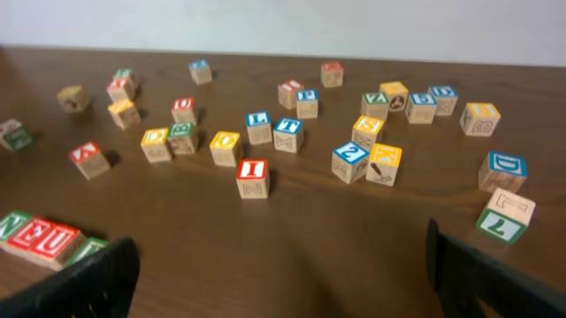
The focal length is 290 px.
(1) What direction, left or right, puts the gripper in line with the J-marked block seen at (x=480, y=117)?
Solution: Right
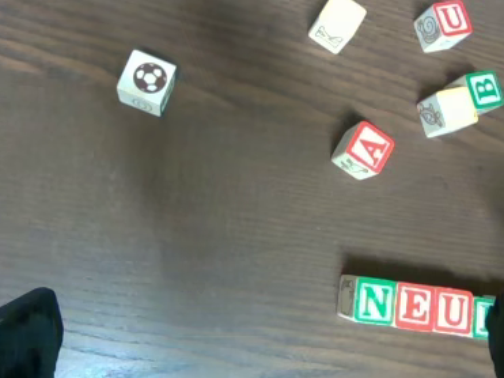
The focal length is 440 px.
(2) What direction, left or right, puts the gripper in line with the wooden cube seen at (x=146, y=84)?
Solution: Left
